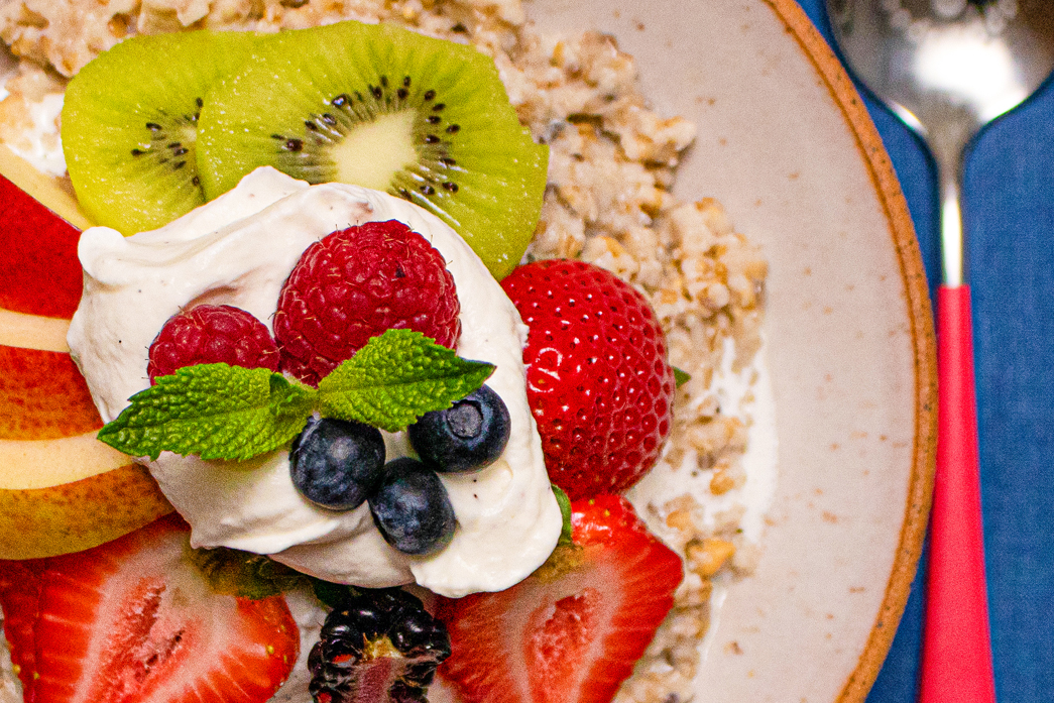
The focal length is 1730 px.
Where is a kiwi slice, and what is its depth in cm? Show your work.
Position in the image: (384, 129)
Endpoints: (218, 87), (545, 174)
Size in pixels = sqrt((545 - 218)^2 + (174 - 87)^2) = 338 px
Actual size ≈ 4.9 cm
Distance = focal length * actual size / size in pixels = 1730 * 4.9 / 338 = 25.1 cm
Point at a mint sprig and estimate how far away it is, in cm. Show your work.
Position in the image: (287, 404)
Endpoints: (97, 435), (493, 368)
Size in pixels = sqrt((493 - 97)^2 + (435 - 368)^2) = 402 px
Actual size ≈ 4.9 cm
Distance = focal length * actual size / size in pixels = 1730 * 4.9 / 402 = 21.1 cm
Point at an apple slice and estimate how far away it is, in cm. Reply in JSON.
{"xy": [13, 483], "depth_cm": 23.2}
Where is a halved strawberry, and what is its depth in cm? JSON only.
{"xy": [145, 659], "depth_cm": 24.9}
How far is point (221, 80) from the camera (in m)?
0.25
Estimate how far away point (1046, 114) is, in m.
0.28
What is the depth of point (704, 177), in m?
0.27
